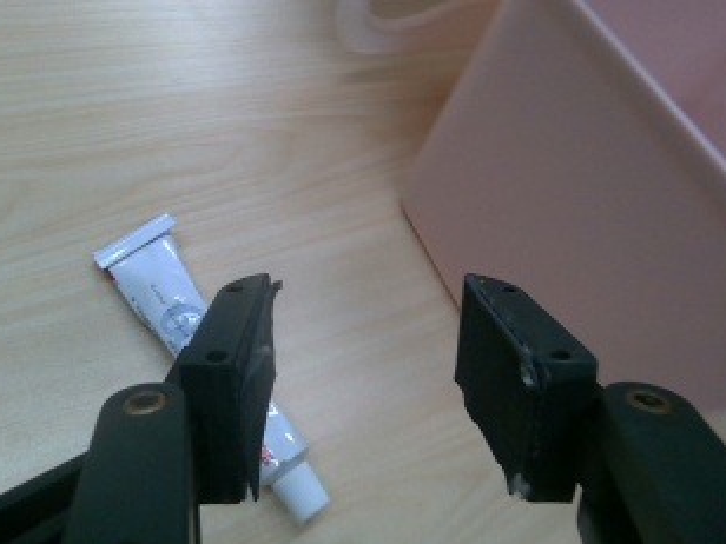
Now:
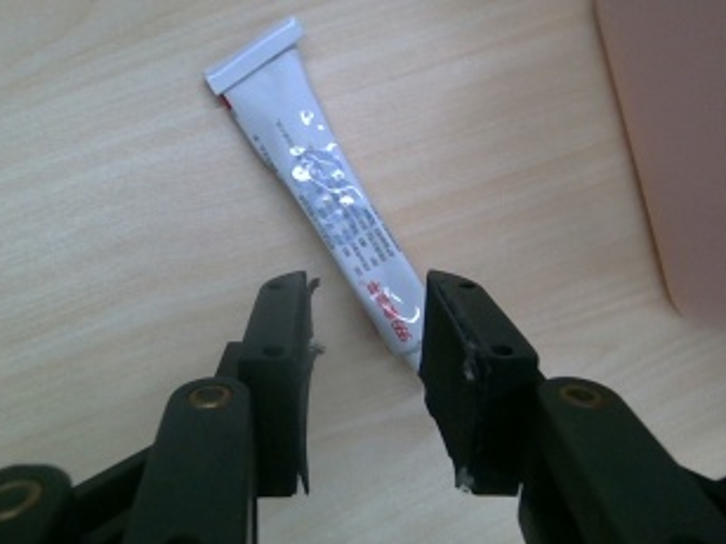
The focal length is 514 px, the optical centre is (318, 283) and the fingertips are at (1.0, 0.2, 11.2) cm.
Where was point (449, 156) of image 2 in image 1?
[304, 313]
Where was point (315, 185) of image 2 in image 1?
[182, 331]
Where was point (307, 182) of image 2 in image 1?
[175, 330]
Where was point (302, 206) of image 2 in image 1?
[171, 350]
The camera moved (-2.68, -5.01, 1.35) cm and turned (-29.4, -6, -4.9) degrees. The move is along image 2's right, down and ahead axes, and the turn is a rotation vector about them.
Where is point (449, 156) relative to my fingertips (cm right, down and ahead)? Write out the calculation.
Same point in image 1: (304, 313)
Lens distortion: small
Without the rotation = (304, 313) rotated by (29.4, 6, 4.9) degrees = (370, 32)
Shift in y = 32 - 156 = -124 px
Pixels from centre = 32 - 283 = -251 px
Depth = (focal length * move down - pixels from centre * move ahead) / shift = (514 * (-5.01) - (-251) * 1.35) / (-124) = (-2575.14 - (-338.85)) / (-124) = -2236.29 / (-124) = 18.0 cm
Right of the camera = (x - centre x) * depth / focal length = (449 - 318) * 18.0 / 514 = 4.6 cm
Down from the camera = (y - centre y) * depth / focal length = (156 - 283) * 18.0 / 514 = -4.4 cm
From the fingertips = (right, down, depth) - fingertips = (4.6, -4.4, 18.0) - (1.0, 0.2, 11.2) = (3.6, -4.6, 6.8) cm
Between the fingers? no
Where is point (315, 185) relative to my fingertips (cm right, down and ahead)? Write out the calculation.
Same point in image 1: (182, 331)
Lens distortion: small
Without the rotation = (182, 331) rotated by (29.4, 6, 4.9) degrees = (238, 45)
Shift in y = 45 - 185 = -140 px
Pixels from centre = 45 - 283 = -238 px
Depth = (focal length * move down - pixels from centre * move ahead) / shift = (514 * (-5.01) - (-238) * 1.35) / (-140) = (-2575.14 - (-321.3)) / (-140) = -2253.84 / (-140) = 16.1 cm
Right of the camera = (x - centre x) * depth / focal length = (315 - 318) * 16.1 / 514 = -0.1 cm
Down from the camera = (y - centre y) * depth / focal length = (185 - 283) * 16.1 / 514 = -3.1 cm
From the fingertips = (right, down, depth) - fingertips = (-0.1, -3.1, 16.1) - (1.0, 0.2, 11.2) = (-1.1, -3.3, 4.9) cm
Between the fingers? no
